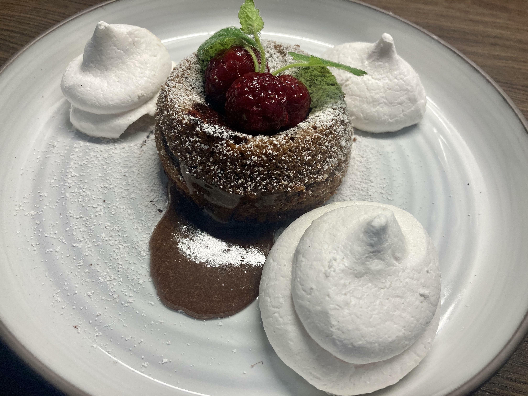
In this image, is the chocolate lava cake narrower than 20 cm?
Yes.
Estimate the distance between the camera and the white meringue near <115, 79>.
22.0 cm.
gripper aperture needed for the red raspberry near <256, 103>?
2.2 cm.
